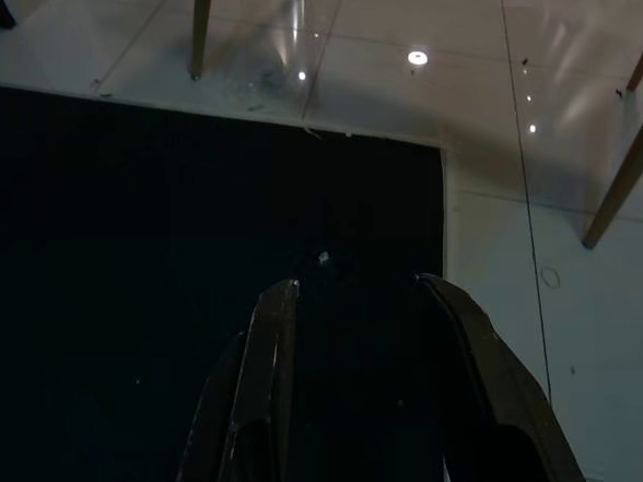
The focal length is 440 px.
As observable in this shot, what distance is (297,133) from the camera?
1076 millimetres

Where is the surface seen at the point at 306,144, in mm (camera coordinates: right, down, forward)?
(-35, -229, 1056)

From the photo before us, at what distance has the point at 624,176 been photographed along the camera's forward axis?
84.7cm

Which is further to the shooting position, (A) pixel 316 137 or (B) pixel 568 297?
(A) pixel 316 137

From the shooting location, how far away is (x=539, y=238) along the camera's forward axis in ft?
3.13

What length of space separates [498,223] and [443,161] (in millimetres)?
200

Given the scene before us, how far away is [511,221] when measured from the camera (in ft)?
3.20

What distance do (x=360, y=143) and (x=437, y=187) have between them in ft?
0.70

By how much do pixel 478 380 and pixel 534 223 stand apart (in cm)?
100.7

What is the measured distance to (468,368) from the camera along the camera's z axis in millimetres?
76

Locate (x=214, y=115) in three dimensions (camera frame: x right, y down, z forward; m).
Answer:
(-0.262, -0.310, 1.093)

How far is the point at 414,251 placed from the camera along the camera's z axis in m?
0.91

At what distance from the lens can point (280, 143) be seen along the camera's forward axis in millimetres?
1052

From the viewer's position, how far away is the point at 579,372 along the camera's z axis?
81.0 centimetres

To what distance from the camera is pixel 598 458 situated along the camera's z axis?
738 mm

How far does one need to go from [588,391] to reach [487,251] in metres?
0.31

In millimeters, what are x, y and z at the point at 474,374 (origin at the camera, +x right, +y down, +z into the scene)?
(25, 22, 75)

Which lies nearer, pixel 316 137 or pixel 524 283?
pixel 524 283

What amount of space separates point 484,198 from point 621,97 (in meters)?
0.61

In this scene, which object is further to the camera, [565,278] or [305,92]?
[305,92]

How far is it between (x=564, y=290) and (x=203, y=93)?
953mm
